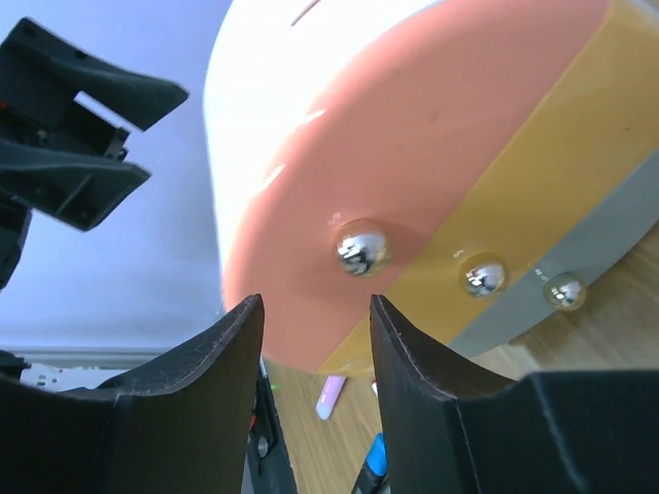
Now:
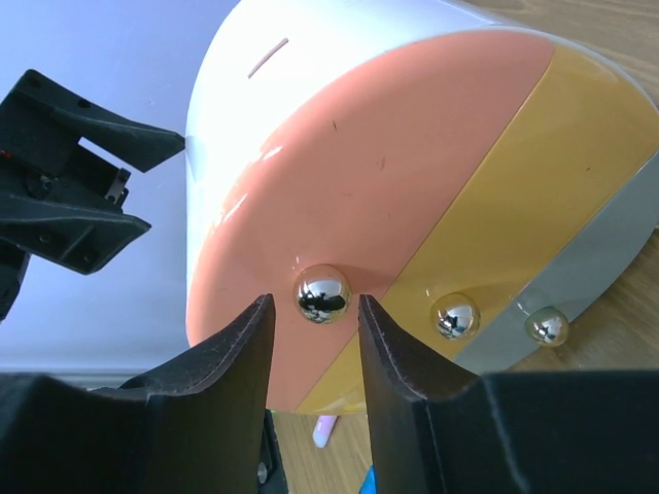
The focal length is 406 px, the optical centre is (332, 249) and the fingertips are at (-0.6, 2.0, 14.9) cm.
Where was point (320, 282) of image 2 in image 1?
[362, 236]
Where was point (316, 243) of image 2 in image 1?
[360, 197]
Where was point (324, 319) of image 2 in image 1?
[363, 273]
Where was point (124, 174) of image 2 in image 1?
[122, 133]
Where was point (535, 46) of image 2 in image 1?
[591, 1]
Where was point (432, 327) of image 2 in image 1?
[461, 287]
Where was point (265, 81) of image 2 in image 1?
[308, 31]
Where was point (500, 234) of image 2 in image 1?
[535, 192]
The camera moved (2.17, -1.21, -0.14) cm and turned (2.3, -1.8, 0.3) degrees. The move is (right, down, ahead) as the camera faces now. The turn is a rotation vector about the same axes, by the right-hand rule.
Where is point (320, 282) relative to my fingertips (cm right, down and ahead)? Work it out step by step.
Match in image 1: (362, 236)
Lens distortion: small
Without the rotation = (362, 236) rotated by (-2.3, 1.8, -0.3) degrees = (375, 252)
Disparity in x = 375 − 320 = 55 px
Pixels from centre = 375 − 332 = 43 px
Depth = (focal length × move right − pixels from centre × move ahead) / disparity = (406 × 2.17 − 43 × (-0.14)) / 55 = (881.02 − (-6.02)) / 55 = 887.04 / 55 = 16.1 cm
Right of the camera = (x − centre x) × depth / focal length = (320 − 332) × 16.1 / 406 = -0.5 cm
Down from the camera = (y − centre y) × depth / focal length = (282 − 249) × 16.1 / 406 = 1.3 cm
Offset = (right, down, depth) − fingertips = (-0.5, 1.3, 16.1) − (-0.6, 2.0, 14.9) = (0.1, -0.7, 1.2) cm
Between the fingers? maybe
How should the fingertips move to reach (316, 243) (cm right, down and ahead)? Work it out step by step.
Match in image 1: (360, 197)
Lens distortion: small
Without the rotation = (360, 197) rotated by (-2.3, 1.8, -0.3) degrees = (372, 213)
Disparity in x = 372 − 316 = 56 px
Pixels from centre = 372 − 332 = 40 px
Depth = (focal length × move right − pixels from centre × move ahead) / disparity = (406 × 2.17 − 40 × (-0.14)) / 56 = (881.02 − (-5.6)) / 56 = 886.62 / 56 = 15.8 cm
Right of the camera = (x − centre x) × depth / focal length = (316 − 332) × 15.8 / 406 = -0.6 cm
Down from the camera = (y − centre y) × depth / focal length = (243 − 249) × 15.8 / 406 = -0.2 cm
Offset = (right, down, depth) − fingertips = (-0.6, -0.2, 15.8) − (-0.6, 2.0, 14.9) = (0.0, -2.2, 0.9) cm
Between the fingers? no
